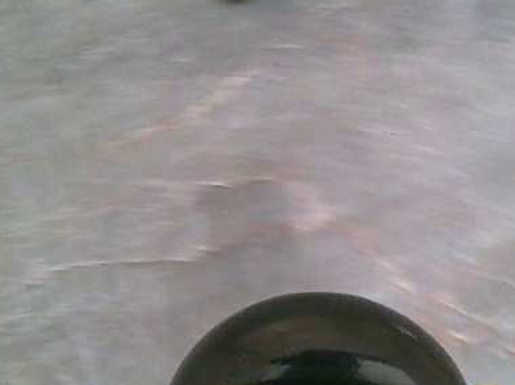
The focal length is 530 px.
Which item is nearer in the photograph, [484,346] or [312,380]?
[312,380]

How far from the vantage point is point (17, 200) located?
0.179 m

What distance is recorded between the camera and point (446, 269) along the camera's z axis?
0.182m

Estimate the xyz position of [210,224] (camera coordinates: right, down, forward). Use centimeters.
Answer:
(-1.5, 1.1, 18.0)

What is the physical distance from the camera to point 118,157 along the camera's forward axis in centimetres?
18.0

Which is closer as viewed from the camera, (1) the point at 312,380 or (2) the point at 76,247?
(1) the point at 312,380

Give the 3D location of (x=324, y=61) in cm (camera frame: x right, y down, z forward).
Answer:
(2.3, -4.4, 18.2)

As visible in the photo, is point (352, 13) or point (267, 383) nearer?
point (267, 383)

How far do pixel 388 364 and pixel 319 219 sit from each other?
11.4cm

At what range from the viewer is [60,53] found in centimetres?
18.0

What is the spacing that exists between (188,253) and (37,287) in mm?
50

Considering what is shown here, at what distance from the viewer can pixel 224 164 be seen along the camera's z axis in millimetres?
181

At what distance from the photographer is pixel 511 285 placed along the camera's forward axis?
182mm

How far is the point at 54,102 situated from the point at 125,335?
0.080 meters

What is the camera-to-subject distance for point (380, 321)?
0.241ft

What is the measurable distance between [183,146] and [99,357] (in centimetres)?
7.5

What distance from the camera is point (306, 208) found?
18.1 cm
